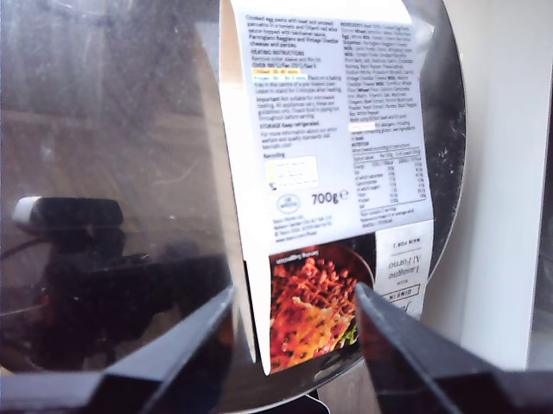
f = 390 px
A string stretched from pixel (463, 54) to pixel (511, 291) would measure 191 millimeters.
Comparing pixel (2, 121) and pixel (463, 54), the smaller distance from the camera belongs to pixel (2, 121).
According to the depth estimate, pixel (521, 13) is 275 millimeters from the camera.
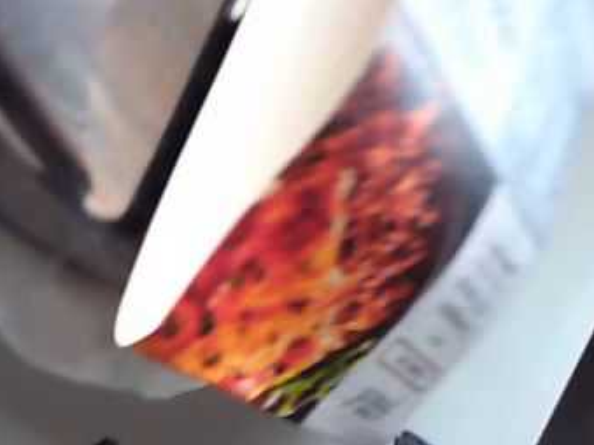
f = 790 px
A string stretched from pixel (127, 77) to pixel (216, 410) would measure 217 millimeters.
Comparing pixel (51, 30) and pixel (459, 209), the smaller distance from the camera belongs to pixel (51, 30).
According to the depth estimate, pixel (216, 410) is 302 millimeters from the camera.
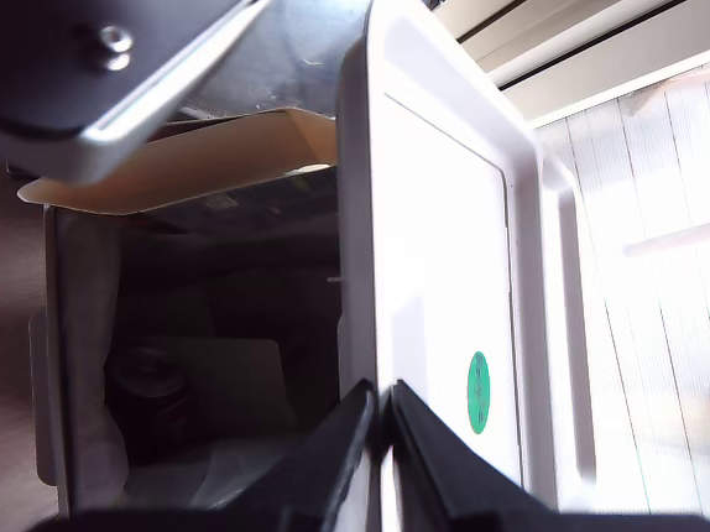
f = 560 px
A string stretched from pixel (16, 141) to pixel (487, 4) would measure 558 millimeters.
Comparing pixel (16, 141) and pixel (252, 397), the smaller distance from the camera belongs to pixel (16, 141).
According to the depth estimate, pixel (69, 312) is 316 millimeters from the camera.
